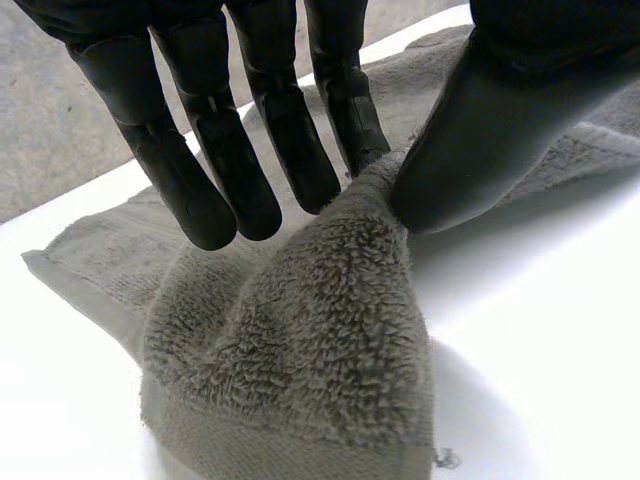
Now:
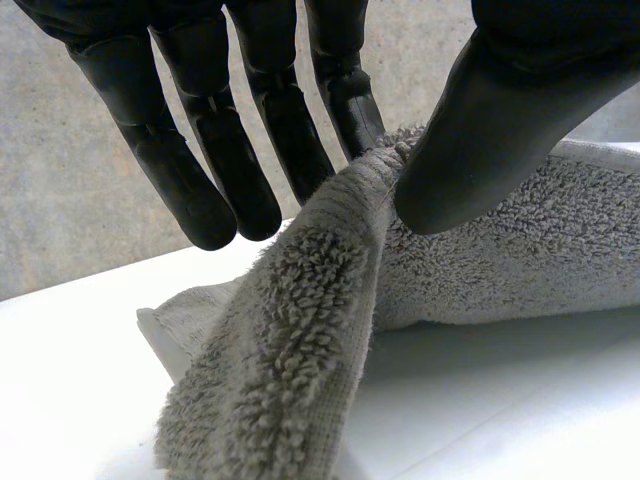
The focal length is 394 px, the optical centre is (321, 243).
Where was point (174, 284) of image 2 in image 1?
[68, 224]
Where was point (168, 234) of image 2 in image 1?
[51, 176]
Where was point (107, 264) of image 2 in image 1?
out of view
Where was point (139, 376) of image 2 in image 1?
[38, 315]
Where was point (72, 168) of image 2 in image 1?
out of view
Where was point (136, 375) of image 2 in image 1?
[35, 315]
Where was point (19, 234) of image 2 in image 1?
out of view
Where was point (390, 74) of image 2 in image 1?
out of view
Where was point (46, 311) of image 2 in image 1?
out of view
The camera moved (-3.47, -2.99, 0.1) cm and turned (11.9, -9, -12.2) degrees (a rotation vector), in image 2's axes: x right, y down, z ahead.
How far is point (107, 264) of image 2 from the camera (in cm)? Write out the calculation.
Match in image 1: out of view, so can't triangulate
Depth by eye ~ 59.9 cm
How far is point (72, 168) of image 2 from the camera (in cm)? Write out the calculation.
Match in image 1: out of view, so can't triangulate
Depth by eye ~ 55.7 cm
